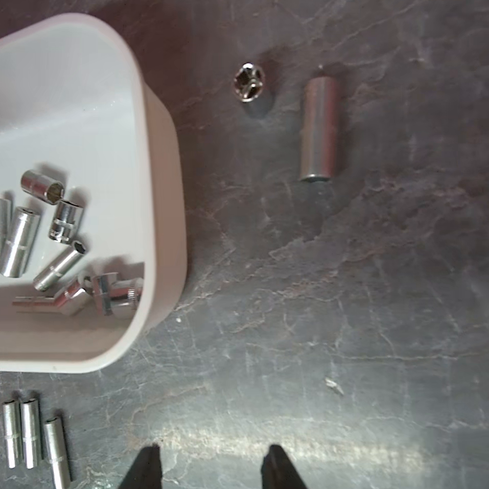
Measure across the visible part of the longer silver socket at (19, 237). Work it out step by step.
True size ~ 5.3 cm
Edge pixels: (8, 277), (28, 209)
Size in the image = sqrt((28 - 8)**2 + (277 - 209)**2) = 71 px
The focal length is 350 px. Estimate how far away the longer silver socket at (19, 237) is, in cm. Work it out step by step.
Depth = focal length * true size / size in the image = 350 * 5.3 / 71 = 26.1 cm
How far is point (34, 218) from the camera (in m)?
0.259
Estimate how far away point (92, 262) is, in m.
0.246
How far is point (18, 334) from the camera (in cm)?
25.4
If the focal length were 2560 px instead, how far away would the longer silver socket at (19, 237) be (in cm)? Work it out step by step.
Depth = focal length * true size / size in the image = 2560 * 5.3 / 71 = 191.1 cm
